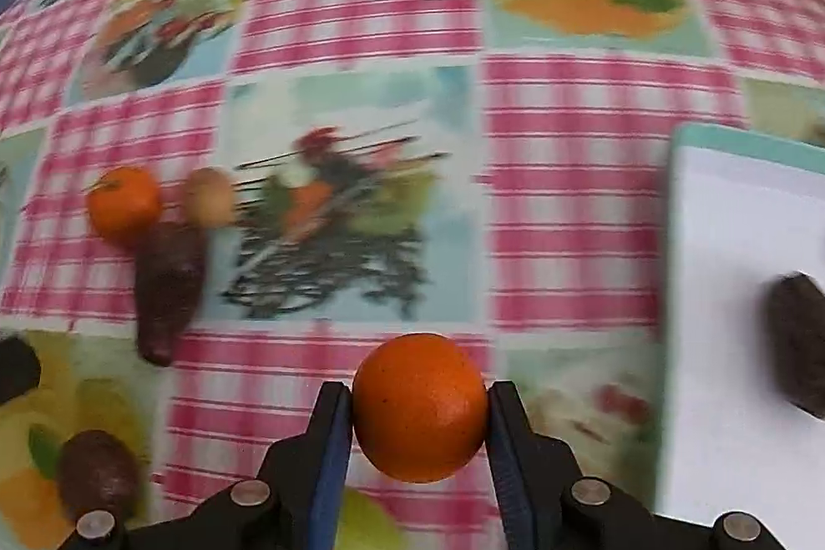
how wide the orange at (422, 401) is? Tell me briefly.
About 3.0 centimeters across.
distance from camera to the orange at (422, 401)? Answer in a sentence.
The depth is 10.5 centimeters.
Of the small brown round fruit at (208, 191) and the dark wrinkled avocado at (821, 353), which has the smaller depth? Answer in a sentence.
The nearer one is the dark wrinkled avocado.
